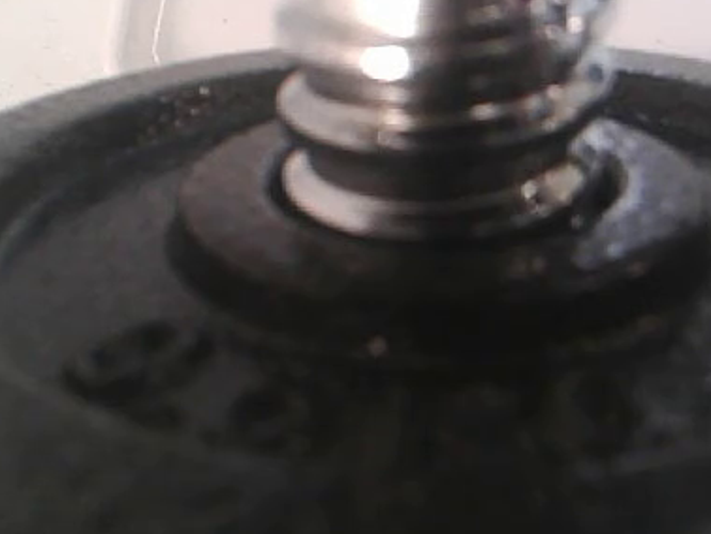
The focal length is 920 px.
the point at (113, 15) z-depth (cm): 35.6
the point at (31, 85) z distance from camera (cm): 35.4
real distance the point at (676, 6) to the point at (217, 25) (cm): 16.3
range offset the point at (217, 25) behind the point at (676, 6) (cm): 4.8
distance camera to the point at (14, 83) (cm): 35.7
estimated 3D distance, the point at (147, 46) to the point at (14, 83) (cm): 5.4
